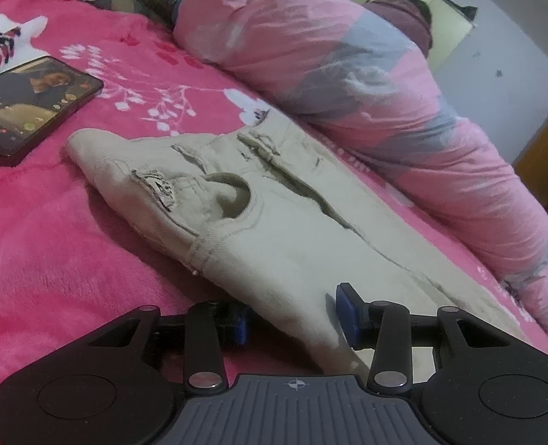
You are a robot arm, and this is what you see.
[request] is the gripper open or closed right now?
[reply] it's open
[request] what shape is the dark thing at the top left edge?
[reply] a flat rectangle with rounded corners
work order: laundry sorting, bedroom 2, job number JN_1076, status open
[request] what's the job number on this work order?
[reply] the job number is JN_1076.
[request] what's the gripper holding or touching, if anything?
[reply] it's right up against the beige cloth, but doesn't look like it's gripping it.
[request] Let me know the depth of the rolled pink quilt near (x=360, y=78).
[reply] 53.9 cm.
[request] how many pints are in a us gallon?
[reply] 8 pints
